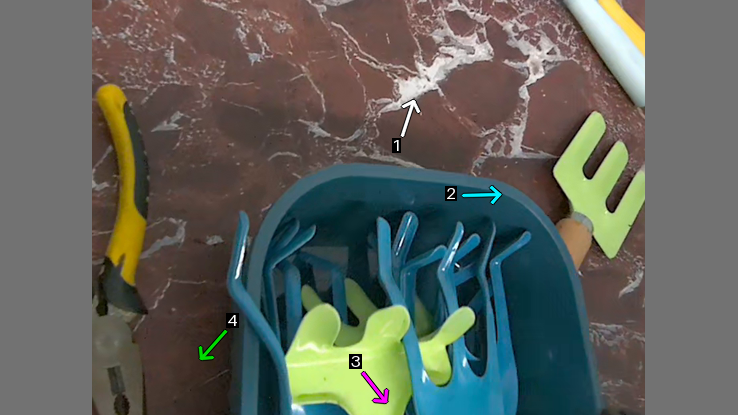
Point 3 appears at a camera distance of 220 mm.
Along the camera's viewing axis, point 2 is 261 mm out.
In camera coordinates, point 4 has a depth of 244 mm.
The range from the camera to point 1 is 334 mm.
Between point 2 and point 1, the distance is 98 mm.
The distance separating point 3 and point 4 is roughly 84 mm.
